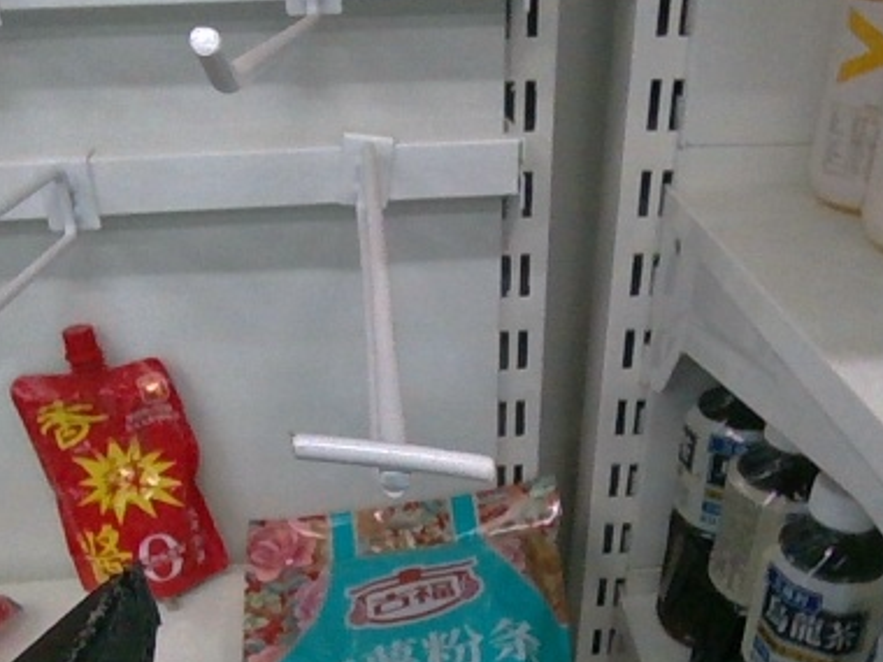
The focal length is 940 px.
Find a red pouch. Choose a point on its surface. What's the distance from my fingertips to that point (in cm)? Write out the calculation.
Where the fingertips would meet: at (529, 611), depth ≈ 10.0 cm
Red pouch: at (115, 442), depth ≈ 54.6 cm
Ahead = object depth − fingertip depth = 54.6 − 10.0 = 44.6 cm
Right of the fingertips ≈ -20.4 cm
Down from the fingertips ≈ 0.2 cm
Straight-line distance = √(ahead² + right² + down²) = √(44.6² + (-20.4)² + 0.2²) = 49.0 cm
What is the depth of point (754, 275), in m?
0.41
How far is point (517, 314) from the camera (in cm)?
56.6
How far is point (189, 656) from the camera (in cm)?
54.1
